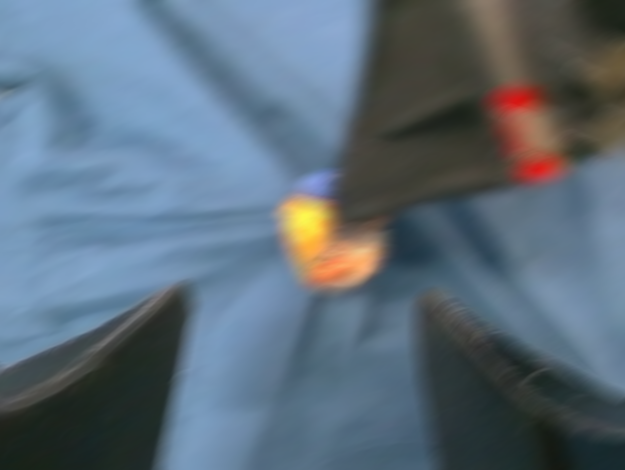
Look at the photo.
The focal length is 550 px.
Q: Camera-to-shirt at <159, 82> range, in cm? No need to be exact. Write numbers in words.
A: twenty-six centimetres
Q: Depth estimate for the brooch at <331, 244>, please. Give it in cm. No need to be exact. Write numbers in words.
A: twenty centimetres
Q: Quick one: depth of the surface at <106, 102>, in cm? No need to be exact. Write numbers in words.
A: twenty-six centimetres
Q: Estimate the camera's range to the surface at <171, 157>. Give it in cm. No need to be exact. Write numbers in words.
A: twenty-five centimetres
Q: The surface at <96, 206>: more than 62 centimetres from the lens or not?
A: no
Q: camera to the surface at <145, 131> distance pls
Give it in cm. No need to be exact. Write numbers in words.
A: twenty-six centimetres
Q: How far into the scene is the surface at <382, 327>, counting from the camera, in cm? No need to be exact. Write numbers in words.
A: twenty-four centimetres
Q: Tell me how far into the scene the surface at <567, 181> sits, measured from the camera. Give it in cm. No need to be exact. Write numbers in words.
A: twenty-six centimetres
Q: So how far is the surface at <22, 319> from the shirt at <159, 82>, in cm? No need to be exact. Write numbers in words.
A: twelve centimetres
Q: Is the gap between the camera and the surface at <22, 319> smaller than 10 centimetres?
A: no
